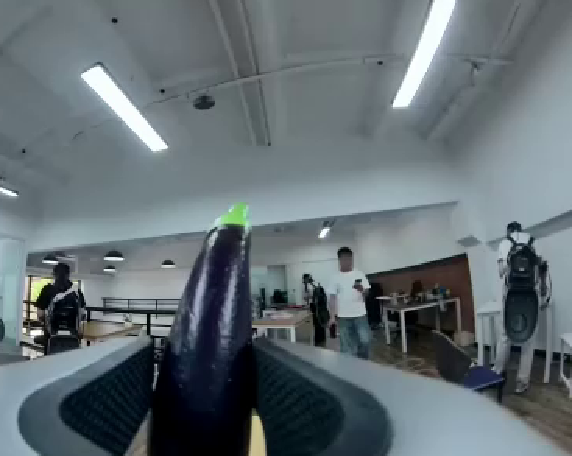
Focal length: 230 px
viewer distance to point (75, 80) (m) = 1.82
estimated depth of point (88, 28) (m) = 1.36
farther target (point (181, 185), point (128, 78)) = point (181, 185)
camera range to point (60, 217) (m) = 3.44
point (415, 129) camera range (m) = 3.86
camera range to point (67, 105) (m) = 2.08
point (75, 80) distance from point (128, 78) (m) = 0.73
